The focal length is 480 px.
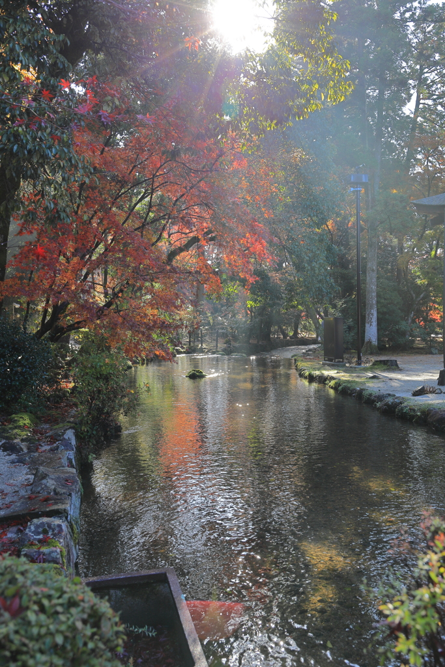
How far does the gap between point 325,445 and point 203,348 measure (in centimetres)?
2859

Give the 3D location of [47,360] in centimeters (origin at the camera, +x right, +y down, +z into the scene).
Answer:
(-310, 48, 852)

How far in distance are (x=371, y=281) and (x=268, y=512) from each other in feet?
65.2

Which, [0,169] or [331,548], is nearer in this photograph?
[331,548]

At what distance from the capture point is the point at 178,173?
33.1 feet

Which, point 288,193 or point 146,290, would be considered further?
point 288,193

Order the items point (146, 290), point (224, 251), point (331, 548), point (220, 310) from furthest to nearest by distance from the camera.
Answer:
point (220, 310)
point (224, 251)
point (146, 290)
point (331, 548)

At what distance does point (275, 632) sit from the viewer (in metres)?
3.66

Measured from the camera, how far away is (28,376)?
8.16 metres

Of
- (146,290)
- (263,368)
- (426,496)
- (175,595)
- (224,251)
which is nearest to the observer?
(175,595)

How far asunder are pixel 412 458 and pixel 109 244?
20.8 feet

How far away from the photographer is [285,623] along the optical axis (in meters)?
3.78

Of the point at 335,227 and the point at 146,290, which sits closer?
the point at 146,290

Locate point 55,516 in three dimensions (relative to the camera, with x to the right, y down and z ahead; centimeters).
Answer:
(-146, 160, 421)

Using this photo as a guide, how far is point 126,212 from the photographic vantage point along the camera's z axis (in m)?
10.6

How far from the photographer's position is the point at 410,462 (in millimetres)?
7707

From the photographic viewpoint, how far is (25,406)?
834 centimetres

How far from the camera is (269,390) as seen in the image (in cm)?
1595

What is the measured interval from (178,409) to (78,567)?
821 cm

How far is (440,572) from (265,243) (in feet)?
37.2

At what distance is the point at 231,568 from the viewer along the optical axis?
4641mm

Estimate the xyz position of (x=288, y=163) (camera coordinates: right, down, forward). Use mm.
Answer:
(2452, -6348, 17938)

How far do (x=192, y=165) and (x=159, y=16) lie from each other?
8.60ft
